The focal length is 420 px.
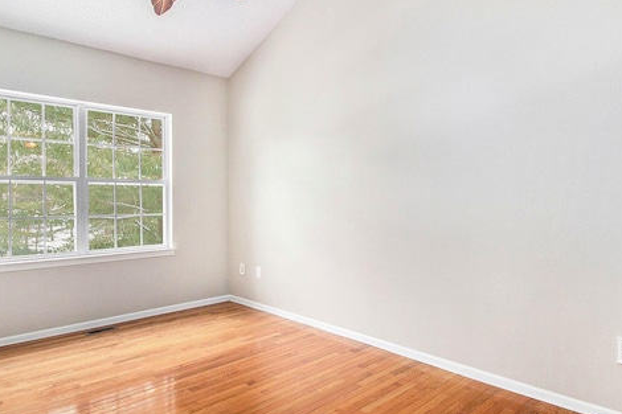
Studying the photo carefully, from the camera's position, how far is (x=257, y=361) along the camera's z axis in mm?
3154

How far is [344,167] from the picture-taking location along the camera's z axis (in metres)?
3.77

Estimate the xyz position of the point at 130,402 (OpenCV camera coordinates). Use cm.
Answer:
(-110, 119, 248)

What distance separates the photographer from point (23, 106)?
3532 mm

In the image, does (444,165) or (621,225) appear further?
(444,165)

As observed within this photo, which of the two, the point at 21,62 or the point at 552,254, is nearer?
the point at 552,254

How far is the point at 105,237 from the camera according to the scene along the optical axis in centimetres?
403

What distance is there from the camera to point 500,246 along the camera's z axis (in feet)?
9.36

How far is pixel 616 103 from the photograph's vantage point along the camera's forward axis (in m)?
2.41

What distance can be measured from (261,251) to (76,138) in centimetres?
217

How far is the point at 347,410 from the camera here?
2.46 metres

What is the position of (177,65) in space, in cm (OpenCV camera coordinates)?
(-145, -154, 446)

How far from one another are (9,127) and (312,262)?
9.67ft

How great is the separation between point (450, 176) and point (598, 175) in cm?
87

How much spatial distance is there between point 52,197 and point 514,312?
386 cm

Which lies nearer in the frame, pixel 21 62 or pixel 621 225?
pixel 621 225

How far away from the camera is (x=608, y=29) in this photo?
7.97ft

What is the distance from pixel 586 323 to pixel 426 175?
134 cm

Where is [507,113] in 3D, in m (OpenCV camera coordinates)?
(1.26, -0.61, 2.80)

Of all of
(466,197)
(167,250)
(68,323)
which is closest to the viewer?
(466,197)

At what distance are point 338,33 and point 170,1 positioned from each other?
167cm

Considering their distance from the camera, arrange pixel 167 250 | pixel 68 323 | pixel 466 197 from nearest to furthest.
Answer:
pixel 466 197 → pixel 68 323 → pixel 167 250

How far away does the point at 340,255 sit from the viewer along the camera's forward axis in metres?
3.82
